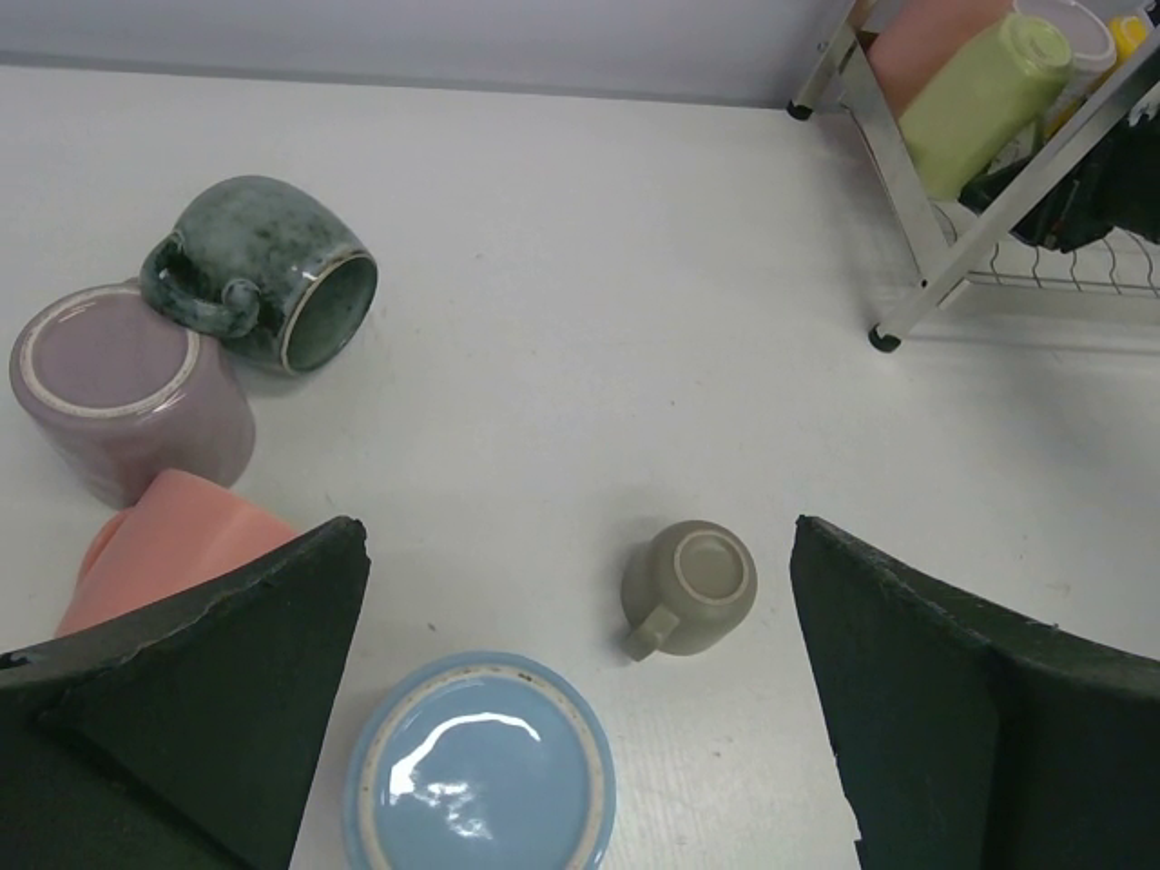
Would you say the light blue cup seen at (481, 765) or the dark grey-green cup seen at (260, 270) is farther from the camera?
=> dark grey-green cup
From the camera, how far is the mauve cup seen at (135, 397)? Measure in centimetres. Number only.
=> 30.4
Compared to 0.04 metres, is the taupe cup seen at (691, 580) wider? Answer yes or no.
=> yes
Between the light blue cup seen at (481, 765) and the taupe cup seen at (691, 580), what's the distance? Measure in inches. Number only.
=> 5.5
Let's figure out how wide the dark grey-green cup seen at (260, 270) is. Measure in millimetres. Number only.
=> 107
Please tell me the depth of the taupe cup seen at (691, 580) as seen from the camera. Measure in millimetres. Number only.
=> 354
